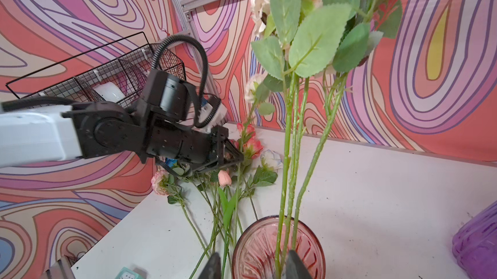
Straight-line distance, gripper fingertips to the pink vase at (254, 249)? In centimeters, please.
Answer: 15.2
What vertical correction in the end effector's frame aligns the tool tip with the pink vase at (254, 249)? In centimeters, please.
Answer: down: 11.7
